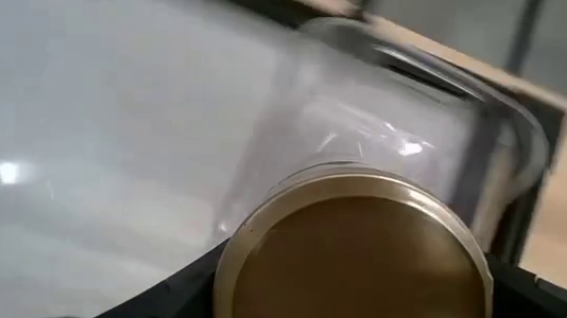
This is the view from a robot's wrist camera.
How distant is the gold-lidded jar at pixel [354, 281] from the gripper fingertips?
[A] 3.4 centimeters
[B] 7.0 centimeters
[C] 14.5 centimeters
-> [A]
